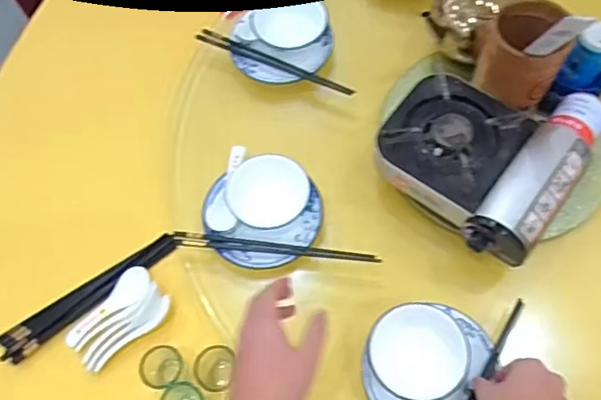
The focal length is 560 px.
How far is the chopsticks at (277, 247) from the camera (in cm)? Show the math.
Endpoints: (173, 237), (380, 258)
Actual span ≈ 27.8 cm
Apparent span = √((380 - 173)² + (258 - 237)²) = 208 px
Distance from the camera = focal length × actual span / apparent span = 560 × 27.8 / 208 = 74.8 cm
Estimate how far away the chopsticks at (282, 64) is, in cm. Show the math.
Endpoints: (198, 33), (353, 94)
Actual span ≈ 26.1 cm
Apparent span = √((353 - 198)² + (94 - 33)²) = 167 px
Distance from the camera = focal length × actual span / apparent span = 560 × 26.1 / 167 = 87.5 cm
